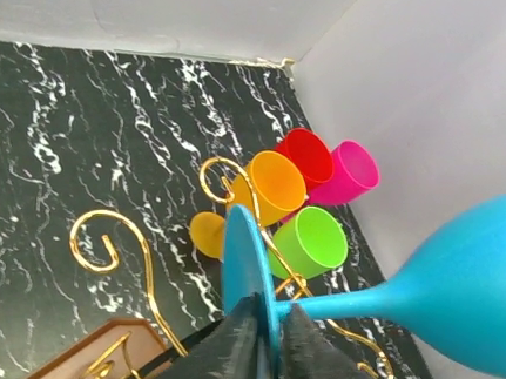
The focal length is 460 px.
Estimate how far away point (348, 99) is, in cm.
93.2
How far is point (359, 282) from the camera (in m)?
0.846
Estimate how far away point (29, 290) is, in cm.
50.0
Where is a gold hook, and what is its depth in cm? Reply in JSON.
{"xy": [106, 214], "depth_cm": 58.5}
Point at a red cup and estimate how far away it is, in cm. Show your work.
Pixel: (302, 147)
Opposite edges: (288, 132), (326, 181)
Apparent size = sqrt((326 - 288)**2 + (181 - 132)**2) = 62 px
Physical size ~ 8.5 cm
Depth = focal length * physical size / apparent size = 460 * 8.5 / 62 = 63.1 cm
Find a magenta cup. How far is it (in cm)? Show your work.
Pixel: (357, 173)
Opposite edges: (335, 204), (365, 149)
Apparent size = sqrt((365 - 335)**2 + (204 - 149)**2) = 63 px
Physical size ~ 10.0 cm
Depth = focal length * physical size / apparent size = 460 * 10.0 / 63 = 73.0 cm
